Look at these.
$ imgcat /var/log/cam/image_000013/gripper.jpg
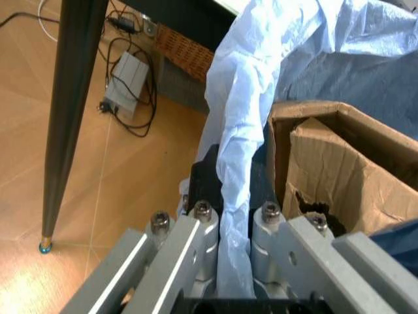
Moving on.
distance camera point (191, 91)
around 1.136 metres
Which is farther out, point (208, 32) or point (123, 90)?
point (123, 90)
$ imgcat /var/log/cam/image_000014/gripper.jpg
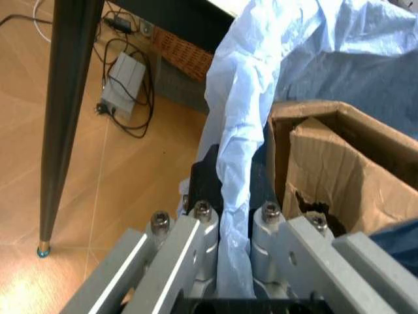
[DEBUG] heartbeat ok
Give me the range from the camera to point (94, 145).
around 0.852 metres
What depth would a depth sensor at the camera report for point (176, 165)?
around 1.010 metres
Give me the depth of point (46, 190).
around 0.437 metres
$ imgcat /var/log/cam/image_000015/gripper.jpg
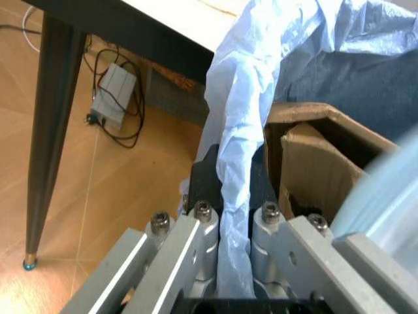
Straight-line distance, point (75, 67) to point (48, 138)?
around 0.122 metres
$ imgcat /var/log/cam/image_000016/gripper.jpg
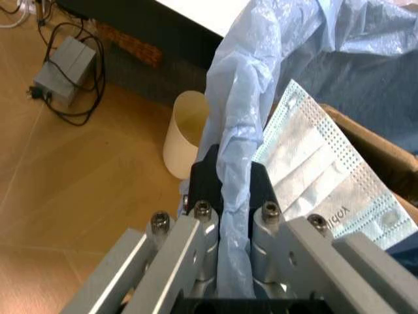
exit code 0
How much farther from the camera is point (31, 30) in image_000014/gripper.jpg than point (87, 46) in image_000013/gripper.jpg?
0.619 metres
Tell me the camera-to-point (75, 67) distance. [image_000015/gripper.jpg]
around 0.288 metres
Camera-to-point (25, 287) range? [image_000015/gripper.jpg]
around 0.624 metres
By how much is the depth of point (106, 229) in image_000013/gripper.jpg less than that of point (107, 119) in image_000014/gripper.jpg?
0.156 metres
